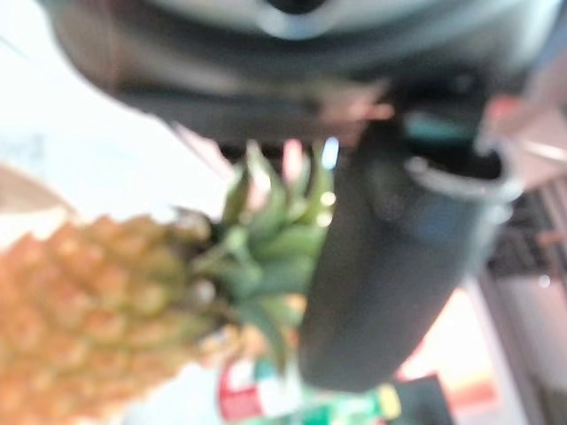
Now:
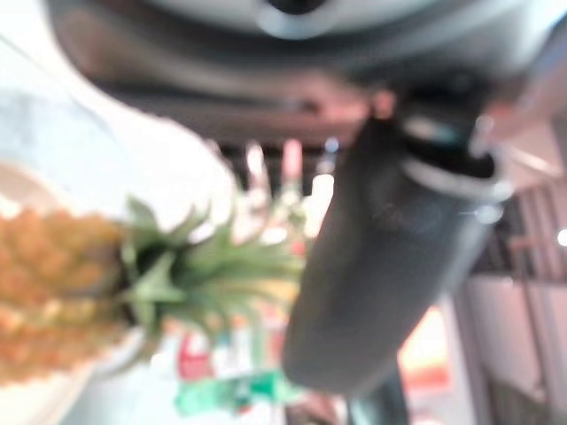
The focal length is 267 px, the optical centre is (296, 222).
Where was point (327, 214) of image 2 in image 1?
moved
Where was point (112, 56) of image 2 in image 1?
on the gripper
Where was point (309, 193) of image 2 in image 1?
hidden
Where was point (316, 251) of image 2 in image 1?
moved
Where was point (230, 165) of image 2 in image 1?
on the gripper
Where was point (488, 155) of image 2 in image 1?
on the gripper
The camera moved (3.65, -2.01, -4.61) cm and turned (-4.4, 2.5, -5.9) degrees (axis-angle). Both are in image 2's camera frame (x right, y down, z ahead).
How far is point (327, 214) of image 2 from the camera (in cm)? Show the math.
Same point in image 1: it moved, so can't triangulate
Estimated depth ≈ 6.3 cm
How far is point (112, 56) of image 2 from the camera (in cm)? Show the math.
Same point in image 1: it moves with the camera, so can't triangulate
Estimated depth ≈ 4.1 cm
